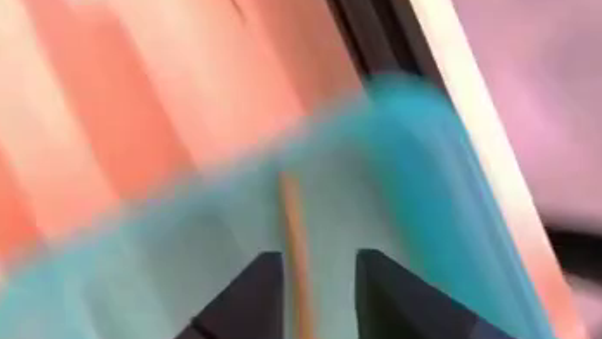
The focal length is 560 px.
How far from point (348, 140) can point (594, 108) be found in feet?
3.374

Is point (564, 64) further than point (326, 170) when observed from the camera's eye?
Yes

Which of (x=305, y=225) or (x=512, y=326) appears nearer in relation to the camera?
(x=512, y=326)

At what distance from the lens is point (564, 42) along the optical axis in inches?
42.30

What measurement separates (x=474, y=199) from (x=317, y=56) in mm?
86

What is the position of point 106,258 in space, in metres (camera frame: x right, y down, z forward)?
(-0.067, 0.031, 0.188)

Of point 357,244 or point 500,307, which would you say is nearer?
point 500,307

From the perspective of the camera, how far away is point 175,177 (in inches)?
7.65

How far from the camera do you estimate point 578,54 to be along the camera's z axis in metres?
1.080

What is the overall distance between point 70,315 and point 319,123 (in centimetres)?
10.9

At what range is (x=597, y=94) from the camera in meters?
1.086

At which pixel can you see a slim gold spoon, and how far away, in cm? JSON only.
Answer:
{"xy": [301, 274], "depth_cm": 20.1}

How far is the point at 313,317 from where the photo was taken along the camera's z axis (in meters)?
0.201

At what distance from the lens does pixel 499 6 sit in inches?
41.14

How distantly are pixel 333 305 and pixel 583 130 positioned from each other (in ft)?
3.341

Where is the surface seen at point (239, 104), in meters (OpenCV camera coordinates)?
(-0.022, -0.023, 0.200)

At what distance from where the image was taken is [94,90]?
0.623 ft

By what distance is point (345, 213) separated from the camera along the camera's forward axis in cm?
20.5
